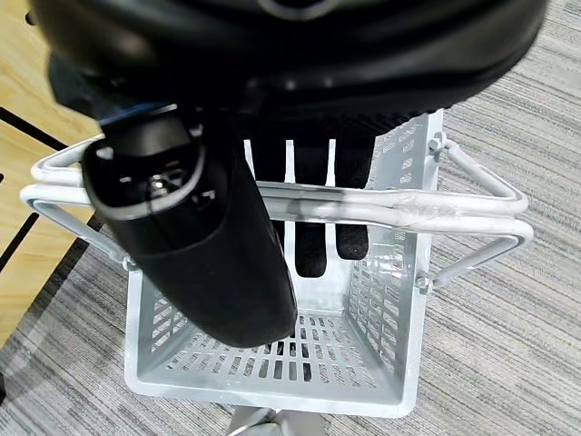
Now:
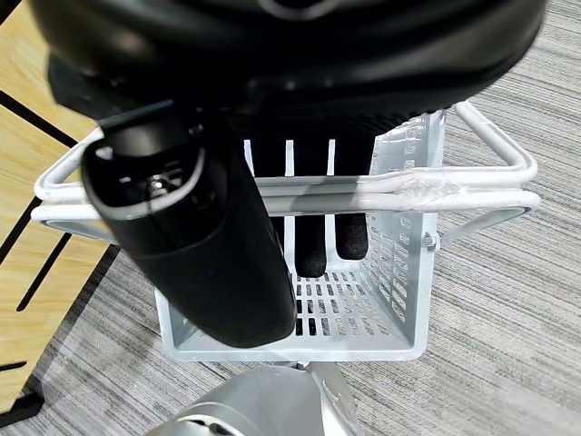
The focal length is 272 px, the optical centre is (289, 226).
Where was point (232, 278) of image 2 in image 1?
on the gripper
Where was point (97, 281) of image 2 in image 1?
[65, 273]
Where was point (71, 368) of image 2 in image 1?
[34, 363]
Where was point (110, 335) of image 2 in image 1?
[76, 332]
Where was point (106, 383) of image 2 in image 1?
[71, 382]
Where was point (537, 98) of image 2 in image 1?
[547, 106]
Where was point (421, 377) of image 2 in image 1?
hidden
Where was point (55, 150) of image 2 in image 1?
[7, 134]
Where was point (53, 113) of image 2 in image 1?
[3, 92]
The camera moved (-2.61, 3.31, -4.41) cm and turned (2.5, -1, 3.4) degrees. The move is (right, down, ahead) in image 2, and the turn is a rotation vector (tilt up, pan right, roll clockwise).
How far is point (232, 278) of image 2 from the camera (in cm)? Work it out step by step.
Same point in image 1: it moves with the camera, so can't triangulate
Depth ≈ 6.2 cm
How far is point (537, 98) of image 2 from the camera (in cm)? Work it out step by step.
Same point in image 1: (547, 106)
Lens distortion: small
Corrected for the turn = (547, 106) rotated by (-2.5, 1, -3.4) degrees = (544, 103)
Parallax in x = 544 − 537 = 7 px, too small to triangulate
Depth ≈ 67.0 cm
